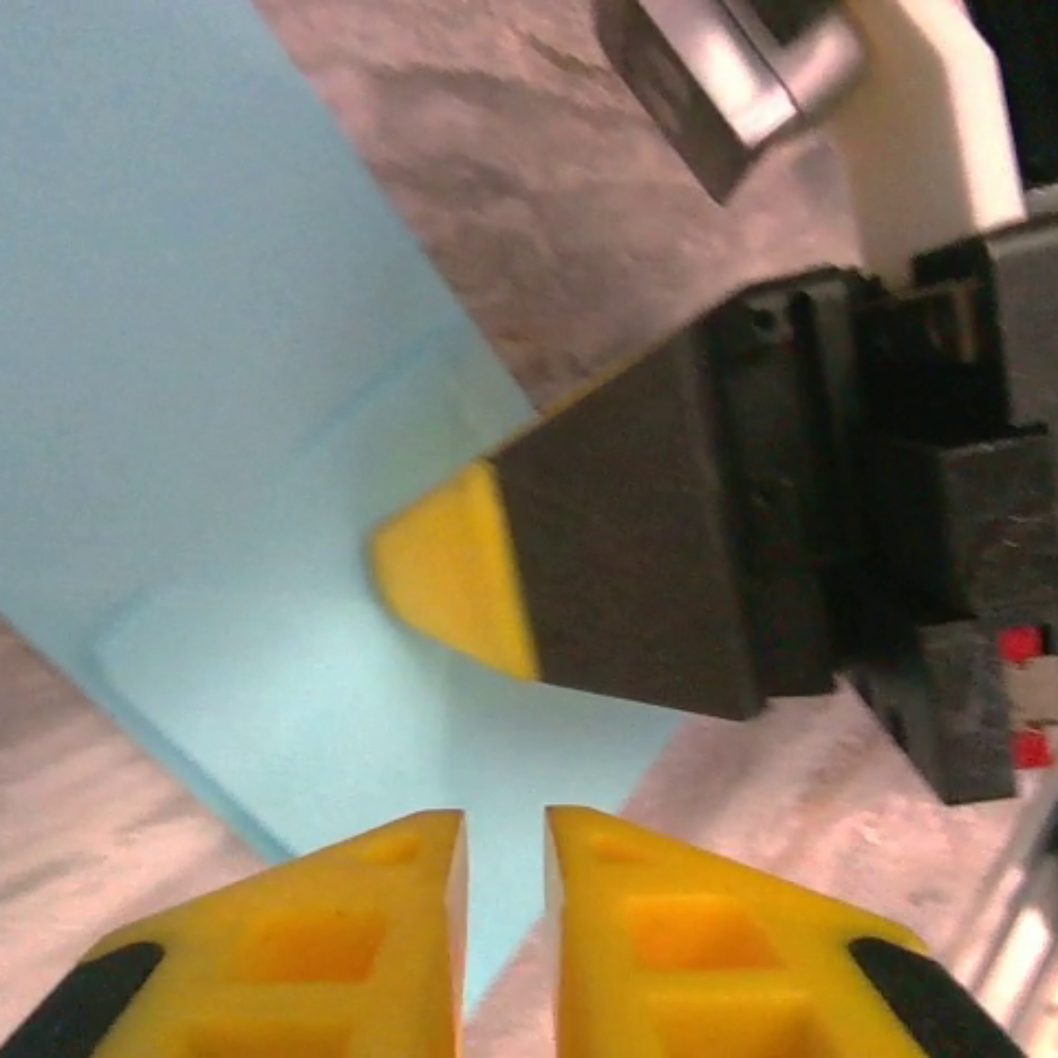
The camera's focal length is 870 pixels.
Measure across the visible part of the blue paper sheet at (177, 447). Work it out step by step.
Physical size ≈ 9.8 cm
Endpoints: (15, 623), (393, 213)
Apparent size = √((393 - 15)² + (623 - 213)²) = 558 px
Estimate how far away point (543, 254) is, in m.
0.18
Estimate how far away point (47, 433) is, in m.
0.13
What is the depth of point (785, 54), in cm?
11.9
